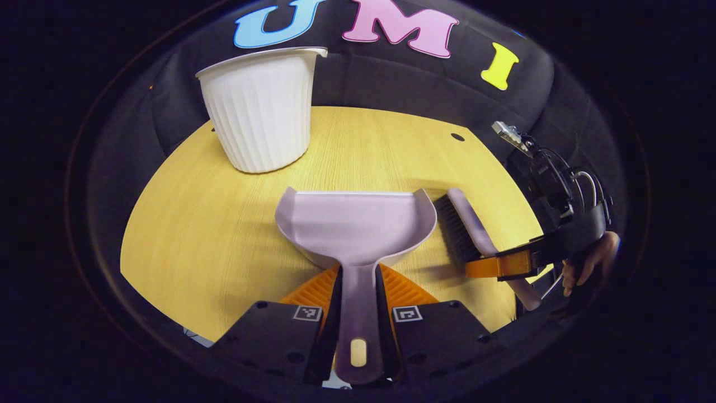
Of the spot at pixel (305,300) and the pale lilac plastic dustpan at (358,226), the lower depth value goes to the spot at pixel (305,300).
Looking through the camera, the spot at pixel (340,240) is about 0.188 m away.
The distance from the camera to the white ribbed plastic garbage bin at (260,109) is 0.157 m.
